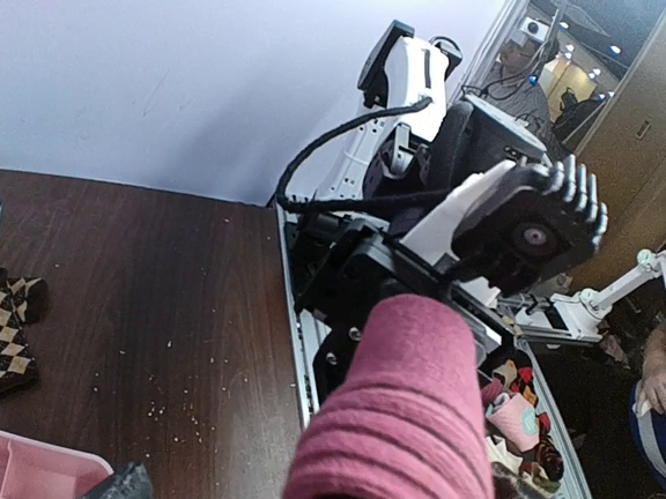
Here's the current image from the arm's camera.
<question>In a per-half count of items, which half's total, right or left, does the pink tray located at x=24, y=491 add to?</question>
<answer>left</answer>
<question>Cutting the print down the middle and keeping only the left piece, would you still have most of the pink tray located at x=24, y=491?</question>
<answer>yes</answer>
